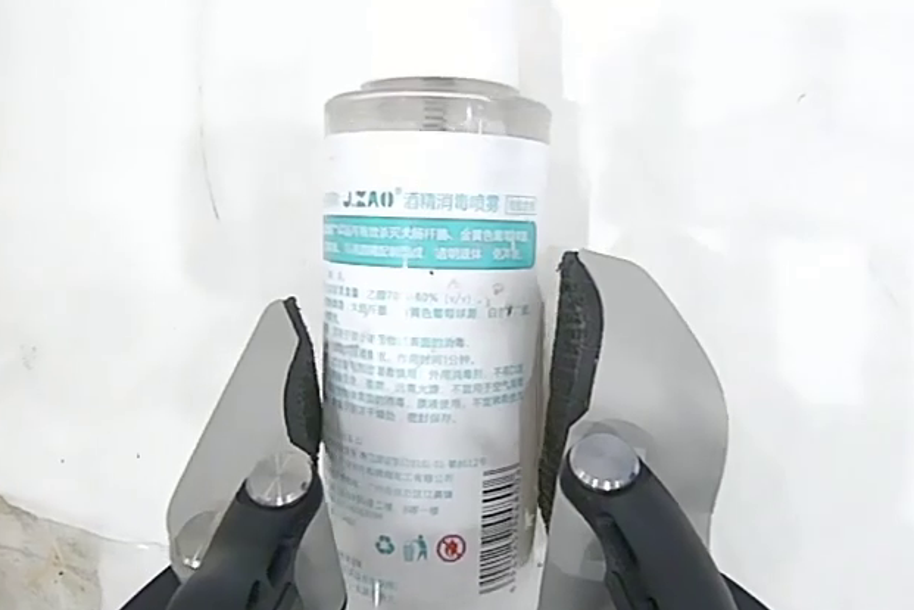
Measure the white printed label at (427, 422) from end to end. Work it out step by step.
True span ≈ 6.5 cm
Edges: (423, 601), (435, 134)
Span in pixels = sqrt((435 - 423)^2 + (601 - 134)^2) = 467 px
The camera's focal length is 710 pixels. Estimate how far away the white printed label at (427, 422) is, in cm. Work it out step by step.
Depth = focal length * true span / span in pixels = 710 * 6.5 / 467 = 9.9 cm
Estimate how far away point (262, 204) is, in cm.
16.1
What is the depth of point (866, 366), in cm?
13.4
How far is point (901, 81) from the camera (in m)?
0.127
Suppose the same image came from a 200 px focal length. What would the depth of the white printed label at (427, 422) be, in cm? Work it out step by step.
Depth = focal length * true span / span in pixels = 200 * 6.5 / 467 = 2.8 cm
